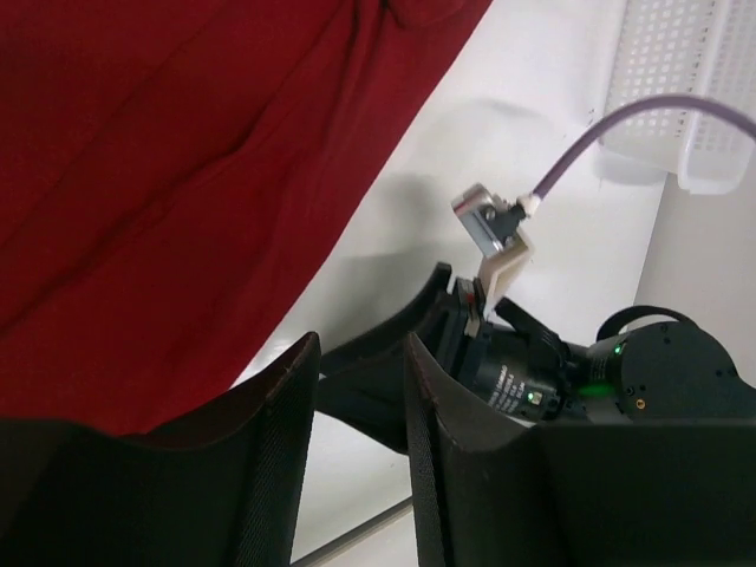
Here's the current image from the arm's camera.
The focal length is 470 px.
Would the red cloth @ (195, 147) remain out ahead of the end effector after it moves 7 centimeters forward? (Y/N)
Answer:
Y
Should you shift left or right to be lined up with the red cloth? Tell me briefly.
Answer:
Left, judging by the image.
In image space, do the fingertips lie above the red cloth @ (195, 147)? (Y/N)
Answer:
N.
